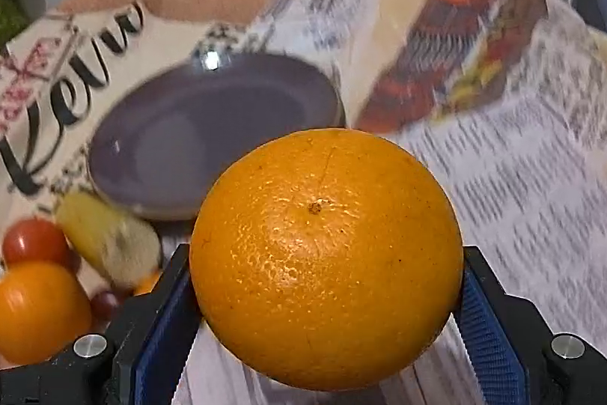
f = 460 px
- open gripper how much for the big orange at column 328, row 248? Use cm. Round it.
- 6 centimeters
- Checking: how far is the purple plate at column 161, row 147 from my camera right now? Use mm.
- 340 millimeters
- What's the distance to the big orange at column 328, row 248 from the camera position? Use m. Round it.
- 0.09 meters
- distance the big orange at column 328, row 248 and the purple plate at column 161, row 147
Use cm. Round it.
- 28 centimeters
